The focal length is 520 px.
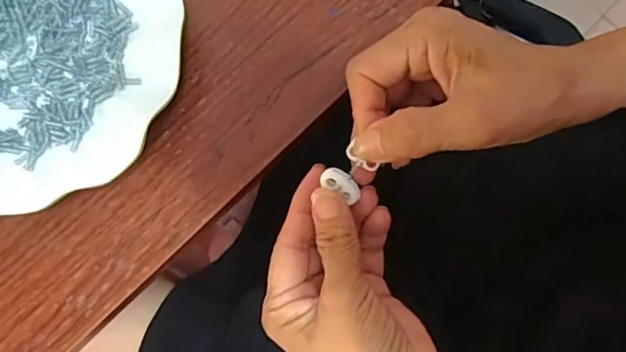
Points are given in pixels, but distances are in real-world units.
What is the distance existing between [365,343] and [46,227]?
183 mm

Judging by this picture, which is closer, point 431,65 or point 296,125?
point 431,65

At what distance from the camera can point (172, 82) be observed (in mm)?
286

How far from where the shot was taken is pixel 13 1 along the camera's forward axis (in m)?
0.307

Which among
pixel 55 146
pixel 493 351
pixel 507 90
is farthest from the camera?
pixel 493 351

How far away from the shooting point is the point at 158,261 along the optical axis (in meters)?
0.281

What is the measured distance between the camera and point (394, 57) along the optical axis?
0.814 feet

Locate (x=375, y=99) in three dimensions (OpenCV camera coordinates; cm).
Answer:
(3.1, -3.8, 25.7)

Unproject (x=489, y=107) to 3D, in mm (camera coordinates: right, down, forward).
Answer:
(78, -30, 226)

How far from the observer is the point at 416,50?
24.2 centimetres

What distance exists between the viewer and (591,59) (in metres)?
0.242

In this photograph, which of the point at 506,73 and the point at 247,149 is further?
the point at 247,149

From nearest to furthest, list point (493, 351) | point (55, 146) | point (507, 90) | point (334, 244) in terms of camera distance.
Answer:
point (507, 90), point (334, 244), point (55, 146), point (493, 351)

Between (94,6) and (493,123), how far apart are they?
23.1cm

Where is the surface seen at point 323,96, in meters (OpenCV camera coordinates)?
(0.006, -0.046, 0.298)

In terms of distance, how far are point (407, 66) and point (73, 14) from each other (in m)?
0.195

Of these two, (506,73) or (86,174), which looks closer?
(506,73)

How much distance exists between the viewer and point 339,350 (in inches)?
9.43

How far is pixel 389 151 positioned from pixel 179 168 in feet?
0.395

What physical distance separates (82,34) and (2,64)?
0.047m

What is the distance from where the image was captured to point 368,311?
237 millimetres

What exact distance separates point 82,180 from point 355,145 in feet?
0.459

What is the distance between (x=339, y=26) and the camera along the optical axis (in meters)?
0.305
